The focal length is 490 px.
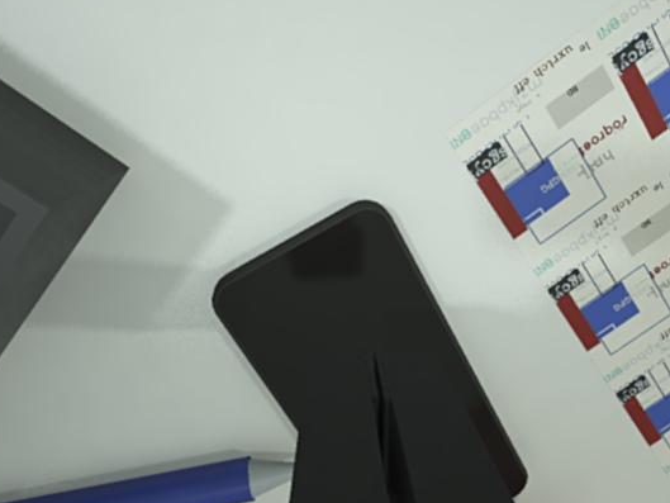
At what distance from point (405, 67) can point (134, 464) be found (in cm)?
18.1

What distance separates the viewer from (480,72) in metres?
0.163

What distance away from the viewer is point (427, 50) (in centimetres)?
15.9

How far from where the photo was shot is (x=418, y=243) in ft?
0.590

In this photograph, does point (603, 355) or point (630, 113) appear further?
point (603, 355)

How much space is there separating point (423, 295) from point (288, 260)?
0.166 feet

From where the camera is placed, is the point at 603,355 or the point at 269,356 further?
the point at 603,355

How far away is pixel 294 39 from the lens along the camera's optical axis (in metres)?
0.154

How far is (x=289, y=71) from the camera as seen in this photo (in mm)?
156

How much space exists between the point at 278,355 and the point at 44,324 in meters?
0.083

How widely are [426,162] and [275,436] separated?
0.122 meters

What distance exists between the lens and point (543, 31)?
0.529 feet

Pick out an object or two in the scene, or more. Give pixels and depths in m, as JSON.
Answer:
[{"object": "marker", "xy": [120, 501], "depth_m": 0.184}, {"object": "phone", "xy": [348, 307], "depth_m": 0.176}]

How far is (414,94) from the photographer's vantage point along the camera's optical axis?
163mm

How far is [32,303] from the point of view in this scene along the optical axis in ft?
0.534

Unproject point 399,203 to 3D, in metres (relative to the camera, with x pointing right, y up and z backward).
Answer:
(0.023, 0.017, -0.174)

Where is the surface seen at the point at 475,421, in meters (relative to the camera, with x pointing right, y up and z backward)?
(0.055, -0.067, -0.197)
